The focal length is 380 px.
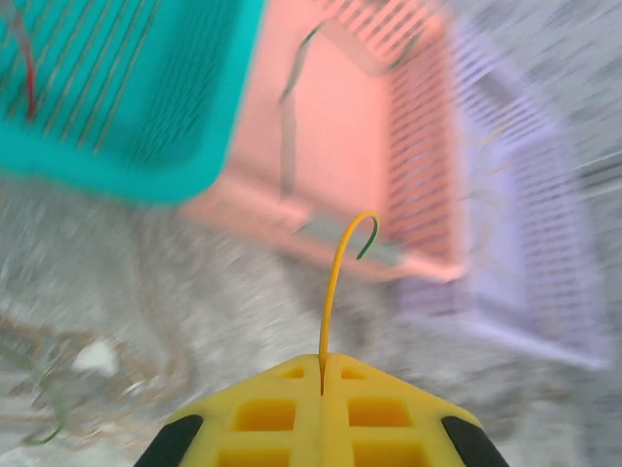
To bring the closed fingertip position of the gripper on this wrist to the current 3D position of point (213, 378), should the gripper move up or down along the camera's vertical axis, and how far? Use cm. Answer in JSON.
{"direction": "down", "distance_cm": 5.7}

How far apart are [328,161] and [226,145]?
0.622 feet

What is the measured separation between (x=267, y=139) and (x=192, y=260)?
0.397ft

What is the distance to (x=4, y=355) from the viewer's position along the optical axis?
18.6 centimetres

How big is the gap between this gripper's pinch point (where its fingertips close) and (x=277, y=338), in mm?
191

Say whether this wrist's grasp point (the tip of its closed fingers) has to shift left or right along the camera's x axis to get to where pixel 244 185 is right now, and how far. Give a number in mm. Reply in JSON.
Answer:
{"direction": "left", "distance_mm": 38}

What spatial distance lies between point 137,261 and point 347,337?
0.172 m

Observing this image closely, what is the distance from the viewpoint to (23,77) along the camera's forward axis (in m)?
0.220

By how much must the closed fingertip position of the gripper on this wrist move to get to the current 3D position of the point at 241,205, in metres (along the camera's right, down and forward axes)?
(-0.042, -0.050, 0.114)

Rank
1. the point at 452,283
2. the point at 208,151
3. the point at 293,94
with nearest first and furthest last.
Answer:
the point at 208,151 → the point at 452,283 → the point at 293,94

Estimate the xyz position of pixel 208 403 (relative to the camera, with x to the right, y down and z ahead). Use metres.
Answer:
(-0.019, 0.030, 0.068)

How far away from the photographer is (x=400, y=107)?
0.409 metres

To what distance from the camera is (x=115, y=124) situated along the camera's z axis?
0.243 m

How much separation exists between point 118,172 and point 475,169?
47.4cm

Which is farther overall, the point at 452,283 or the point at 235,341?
the point at 452,283

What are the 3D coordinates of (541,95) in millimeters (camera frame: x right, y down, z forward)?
(321, -196, 535)

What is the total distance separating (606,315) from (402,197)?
0.453 m

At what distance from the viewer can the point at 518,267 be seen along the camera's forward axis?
509mm

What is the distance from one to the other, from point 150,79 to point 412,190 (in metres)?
0.235

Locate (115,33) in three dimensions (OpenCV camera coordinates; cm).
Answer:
(-13.8, -13.8, 25.9)

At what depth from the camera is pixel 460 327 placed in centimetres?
31.6

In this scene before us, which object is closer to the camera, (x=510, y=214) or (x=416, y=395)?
(x=416, y=395)

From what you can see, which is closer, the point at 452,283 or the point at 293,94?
the point at 452,283

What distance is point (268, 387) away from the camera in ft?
0.240

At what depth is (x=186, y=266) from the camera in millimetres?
252

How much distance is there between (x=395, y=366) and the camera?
337 millimetres

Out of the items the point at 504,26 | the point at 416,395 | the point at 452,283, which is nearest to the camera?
the point at 416,395
